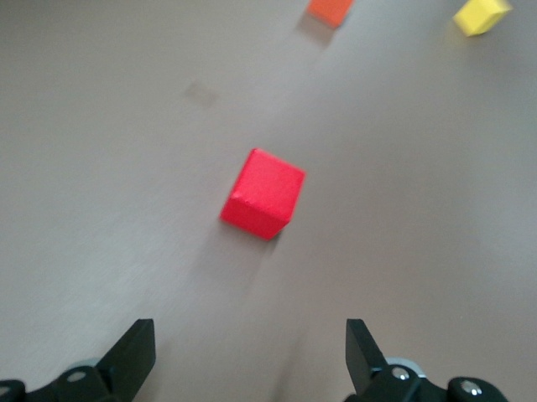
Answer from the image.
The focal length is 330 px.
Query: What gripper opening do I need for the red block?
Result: 5.0 centimetres.
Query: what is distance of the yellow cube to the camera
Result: 55.9 centimetres.
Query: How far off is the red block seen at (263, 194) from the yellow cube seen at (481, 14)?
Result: 58.3 centimetres.
